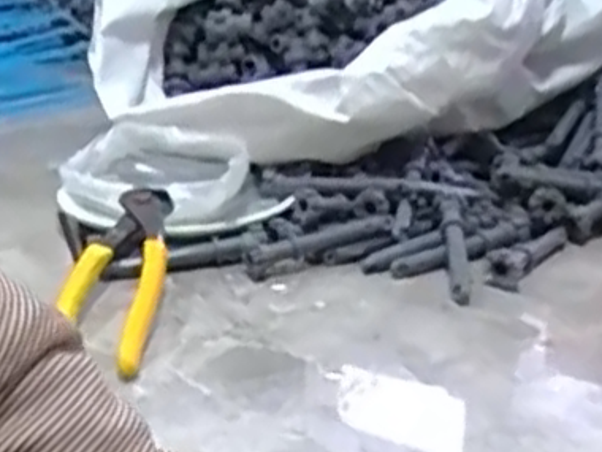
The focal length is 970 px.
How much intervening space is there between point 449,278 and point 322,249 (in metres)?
0.08

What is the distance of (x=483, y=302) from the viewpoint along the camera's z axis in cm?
53.5

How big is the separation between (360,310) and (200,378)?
0.357 ft

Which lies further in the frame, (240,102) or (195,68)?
(195,68)

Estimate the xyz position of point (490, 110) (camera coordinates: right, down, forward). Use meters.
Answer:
(0.139, -0.085, 0.710)

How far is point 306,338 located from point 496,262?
13.1 cm

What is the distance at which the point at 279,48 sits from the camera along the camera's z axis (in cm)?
81.1

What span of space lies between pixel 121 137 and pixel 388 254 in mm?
222

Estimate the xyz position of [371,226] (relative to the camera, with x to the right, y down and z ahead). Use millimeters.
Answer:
(43, 0, 598)

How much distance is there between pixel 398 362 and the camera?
0.46m

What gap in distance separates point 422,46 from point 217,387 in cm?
27.4

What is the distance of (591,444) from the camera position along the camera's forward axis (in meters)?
0.40

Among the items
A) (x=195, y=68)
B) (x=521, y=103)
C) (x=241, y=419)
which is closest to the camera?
(x=241, y=419)

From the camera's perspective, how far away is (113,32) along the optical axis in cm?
74.8

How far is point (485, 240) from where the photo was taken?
0.59 metres

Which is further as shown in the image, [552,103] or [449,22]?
[552,103]

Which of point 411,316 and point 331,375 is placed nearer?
point 331,375

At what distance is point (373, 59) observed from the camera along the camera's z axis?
0.61 metres

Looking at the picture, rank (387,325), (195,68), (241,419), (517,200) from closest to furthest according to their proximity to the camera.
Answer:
(241,419), (387,325), (517,200), (195,68)

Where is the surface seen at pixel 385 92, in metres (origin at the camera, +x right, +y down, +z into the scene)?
(0.053, -0.084, 0.610)

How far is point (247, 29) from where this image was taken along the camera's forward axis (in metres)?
0.82

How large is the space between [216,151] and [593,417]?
12.17 inches

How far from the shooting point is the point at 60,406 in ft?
0.94
